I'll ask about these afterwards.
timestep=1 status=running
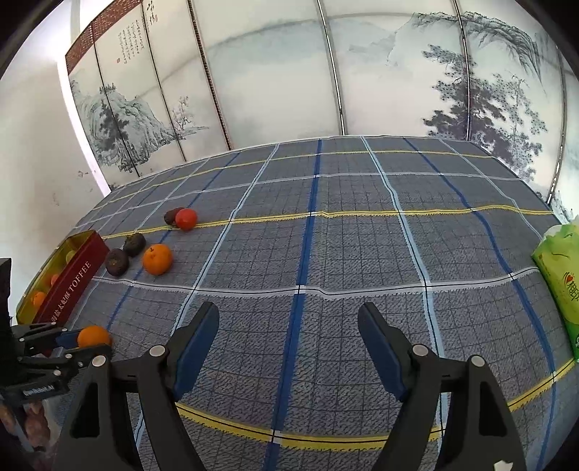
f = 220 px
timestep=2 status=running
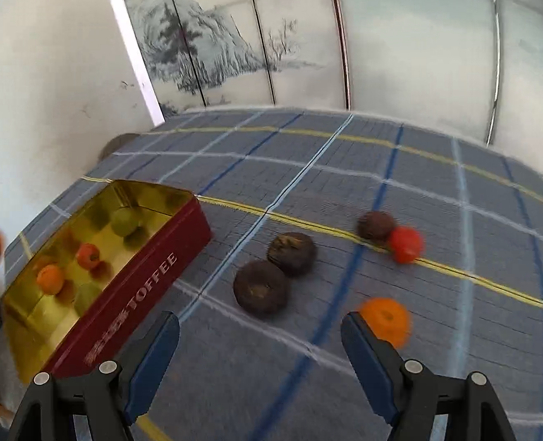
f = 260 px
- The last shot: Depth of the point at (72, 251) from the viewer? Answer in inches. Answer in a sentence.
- Judging by eye, the point at (72, 251) is 10 inches from the camera.
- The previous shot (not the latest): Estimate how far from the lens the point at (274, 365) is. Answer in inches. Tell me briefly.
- The point at (274, 365) is at a depth of 5 inches.
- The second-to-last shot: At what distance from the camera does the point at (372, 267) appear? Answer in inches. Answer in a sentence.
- Judging by eye, the point at (372, 267) is 7 inches from the camera.
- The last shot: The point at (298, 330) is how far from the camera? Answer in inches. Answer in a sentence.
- The image puts the point at (298, 330) at a depth of 6 inches.
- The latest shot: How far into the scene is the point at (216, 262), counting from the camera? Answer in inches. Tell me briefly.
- The scene depth at the point at (216, 262) is 9 inches.
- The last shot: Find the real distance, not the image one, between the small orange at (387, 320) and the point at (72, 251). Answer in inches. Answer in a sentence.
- The distance of the small orange at (387, 320) from the point at (72, 251) is about 14 inches.
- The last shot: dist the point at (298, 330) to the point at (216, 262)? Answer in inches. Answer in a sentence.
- distance from the point at (298, 330) to the point at (216, 262) is roughly 4 inches
